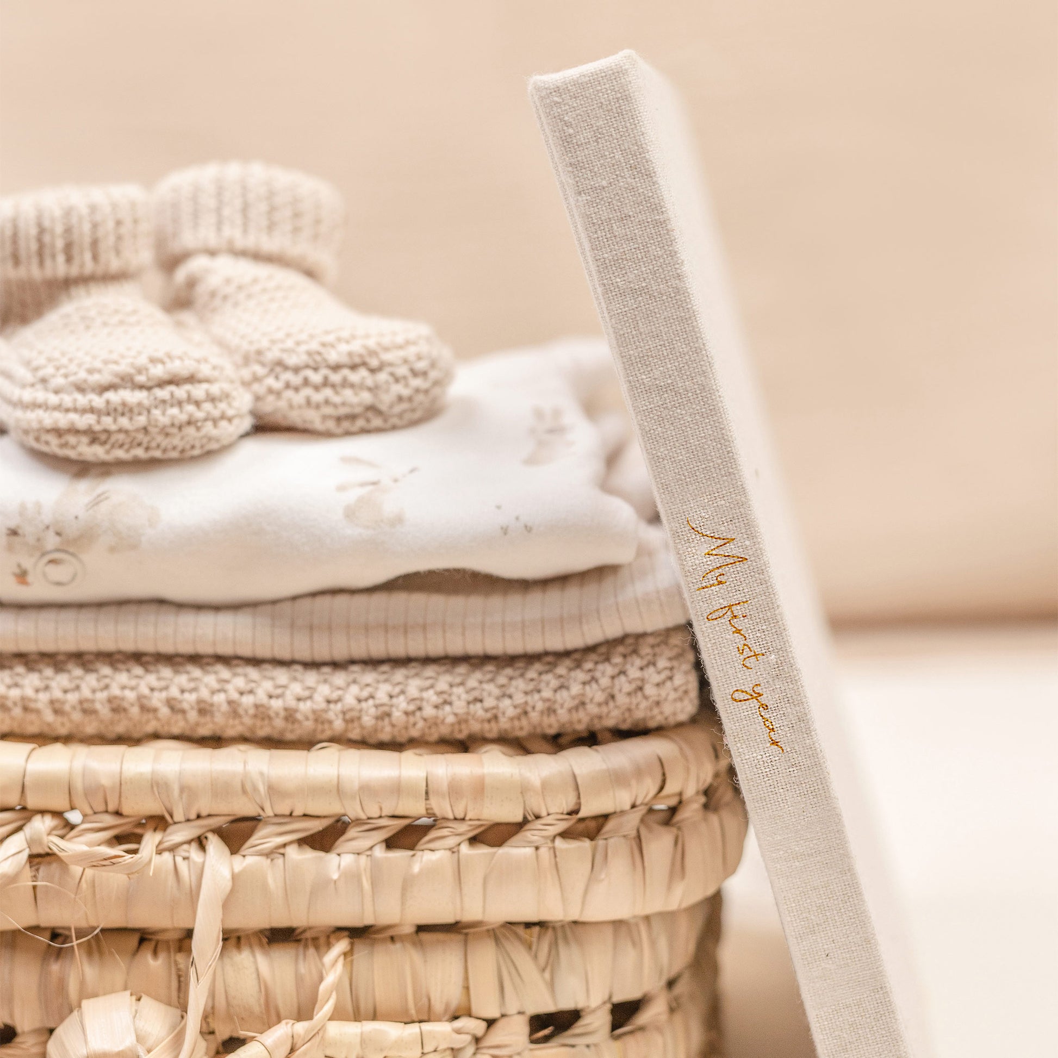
1. If I'm looking through this camera, how far away is the ribbed bootie cuff near (250, 215) in inches?
17.9 inches.
2. Give an estimate of the overall length of the ribbed bootie cuff near (250, 215). Measure in inches.
Best guess, 2.1 inches.
